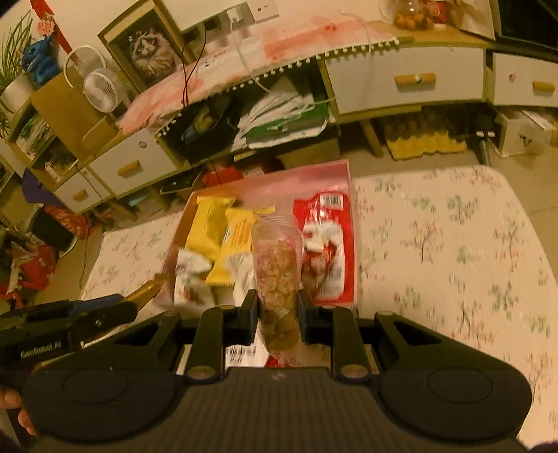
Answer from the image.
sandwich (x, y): not found
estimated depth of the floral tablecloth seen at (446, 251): 0.25 m
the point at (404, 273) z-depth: 0.26 m
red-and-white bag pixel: (326, 244)
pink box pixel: (279, 189)
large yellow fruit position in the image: not in view
